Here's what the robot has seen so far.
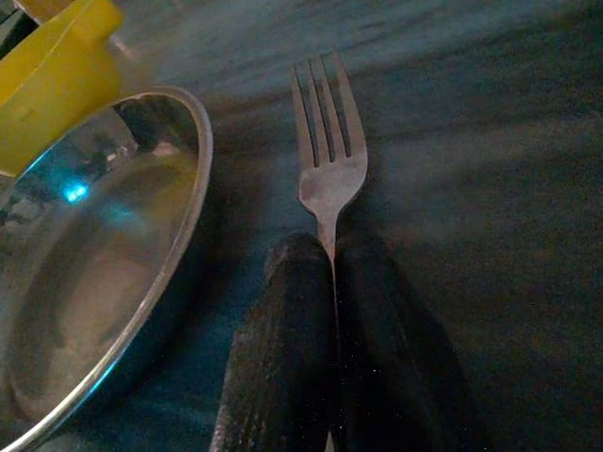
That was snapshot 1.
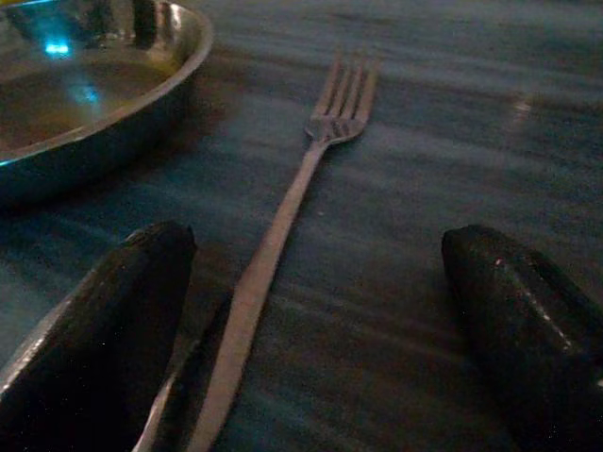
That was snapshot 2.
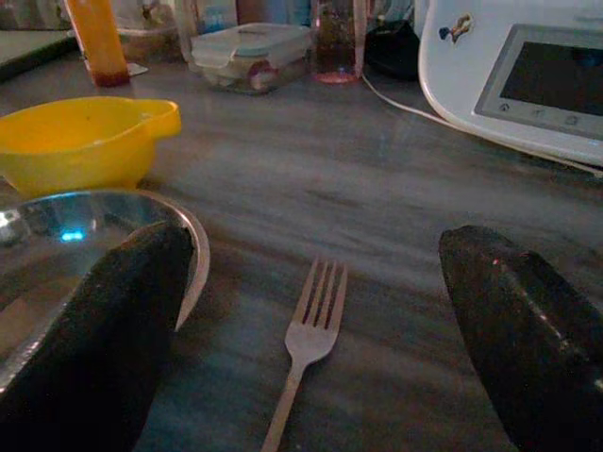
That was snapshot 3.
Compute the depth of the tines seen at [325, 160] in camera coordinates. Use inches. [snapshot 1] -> 4.8
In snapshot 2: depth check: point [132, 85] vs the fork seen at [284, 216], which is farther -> point [132, 85]
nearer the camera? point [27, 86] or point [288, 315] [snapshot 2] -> point [288, 315]
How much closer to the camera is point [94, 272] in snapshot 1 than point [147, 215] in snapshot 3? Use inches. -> 2.2
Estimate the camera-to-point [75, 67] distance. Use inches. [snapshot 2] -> 7.3
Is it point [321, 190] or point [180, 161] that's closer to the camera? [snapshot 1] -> point [321, 190]
